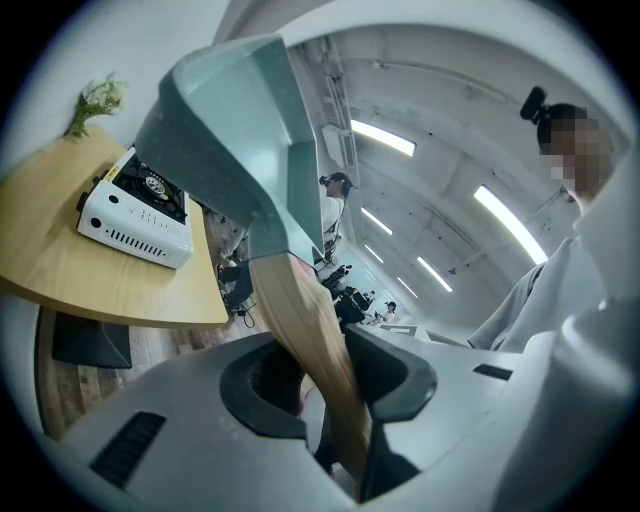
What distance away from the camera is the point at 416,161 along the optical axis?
7.153ft

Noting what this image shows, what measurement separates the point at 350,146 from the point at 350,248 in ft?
12.110

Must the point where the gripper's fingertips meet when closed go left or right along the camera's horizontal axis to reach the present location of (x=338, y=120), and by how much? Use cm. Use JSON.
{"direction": "right", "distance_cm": 33.9}

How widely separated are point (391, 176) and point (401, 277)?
3.984 meters

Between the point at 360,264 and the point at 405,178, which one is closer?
the point at 405,178

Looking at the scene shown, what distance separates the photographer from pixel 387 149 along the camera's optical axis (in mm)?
2515

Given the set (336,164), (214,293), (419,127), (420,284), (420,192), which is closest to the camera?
(214,293)

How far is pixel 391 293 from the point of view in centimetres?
522.0

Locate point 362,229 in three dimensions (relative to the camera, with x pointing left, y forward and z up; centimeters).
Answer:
(-169.1, 607.2, 102.2)

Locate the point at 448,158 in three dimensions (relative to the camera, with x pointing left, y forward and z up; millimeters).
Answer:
(-1905, 1636, 1440)

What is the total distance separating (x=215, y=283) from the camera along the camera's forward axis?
41.6 cm

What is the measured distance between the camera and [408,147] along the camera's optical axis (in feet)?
5.169

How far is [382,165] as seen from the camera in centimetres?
298.8

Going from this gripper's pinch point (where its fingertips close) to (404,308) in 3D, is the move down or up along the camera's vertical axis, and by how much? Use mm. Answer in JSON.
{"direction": "down", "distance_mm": 1970}

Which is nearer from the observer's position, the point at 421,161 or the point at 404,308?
the point at 421,161

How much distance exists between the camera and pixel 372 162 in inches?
125.50

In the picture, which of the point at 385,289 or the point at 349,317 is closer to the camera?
the point at 349,317

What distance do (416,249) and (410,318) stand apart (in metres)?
2.612

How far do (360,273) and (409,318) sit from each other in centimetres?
254.5

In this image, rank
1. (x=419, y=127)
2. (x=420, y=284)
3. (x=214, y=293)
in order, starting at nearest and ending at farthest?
(x=214, y=293) < (x=419, y=127) < (x=420, y=284)

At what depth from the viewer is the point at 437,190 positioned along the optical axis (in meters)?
2.245

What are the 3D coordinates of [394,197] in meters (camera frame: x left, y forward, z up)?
(-1.971, 3.714, 1.537)

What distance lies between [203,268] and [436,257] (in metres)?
4.969

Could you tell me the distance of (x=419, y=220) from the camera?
3.487 meters

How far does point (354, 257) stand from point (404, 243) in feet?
6.186

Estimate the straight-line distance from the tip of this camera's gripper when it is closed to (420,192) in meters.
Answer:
3.497

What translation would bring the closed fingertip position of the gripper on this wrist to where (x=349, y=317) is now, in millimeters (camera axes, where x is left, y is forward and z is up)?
(-463, 2304, -1019)
